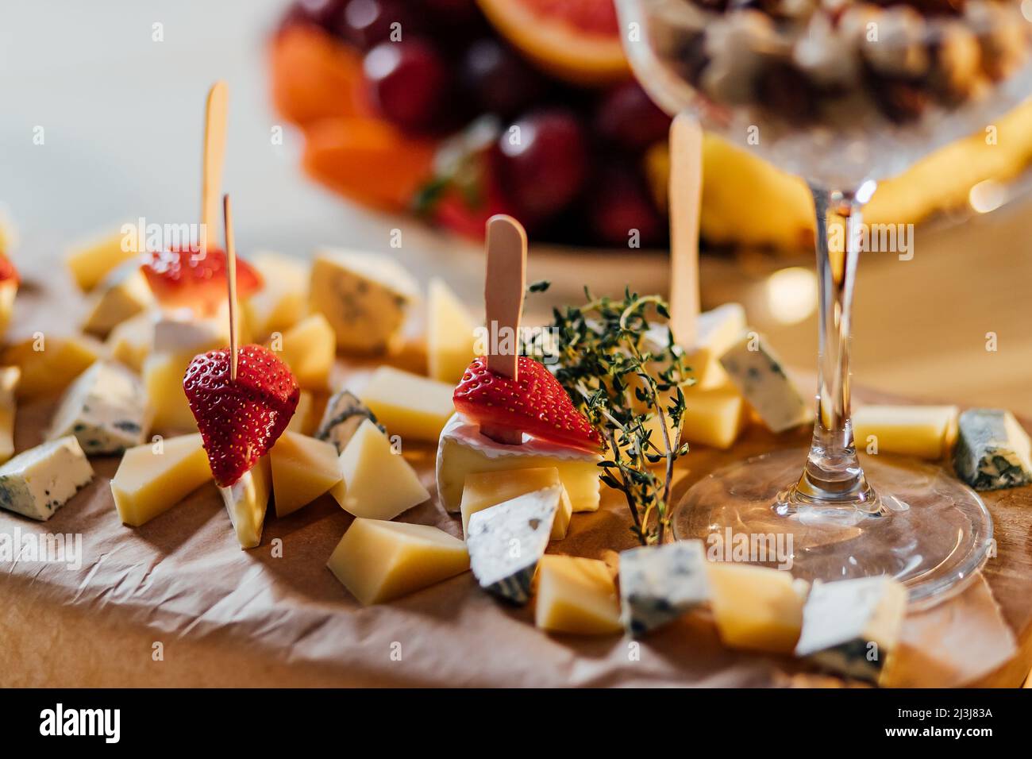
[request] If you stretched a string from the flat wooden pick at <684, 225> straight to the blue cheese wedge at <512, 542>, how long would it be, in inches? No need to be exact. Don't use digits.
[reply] Four inches.
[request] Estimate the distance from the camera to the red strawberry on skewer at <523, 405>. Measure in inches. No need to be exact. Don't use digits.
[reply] Fourteen inches.
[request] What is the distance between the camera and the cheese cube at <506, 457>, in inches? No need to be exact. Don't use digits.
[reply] Fourteen inches.
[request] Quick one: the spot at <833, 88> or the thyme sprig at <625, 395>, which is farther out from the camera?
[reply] The thyme sprig at <625, 395>.
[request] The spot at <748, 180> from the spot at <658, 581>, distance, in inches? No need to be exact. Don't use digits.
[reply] Eight inches.
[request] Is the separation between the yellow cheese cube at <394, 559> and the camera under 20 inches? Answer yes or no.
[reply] Yes.
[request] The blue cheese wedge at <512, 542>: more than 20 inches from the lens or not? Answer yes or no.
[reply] No.
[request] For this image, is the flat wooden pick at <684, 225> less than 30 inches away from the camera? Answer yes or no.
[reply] Yes.
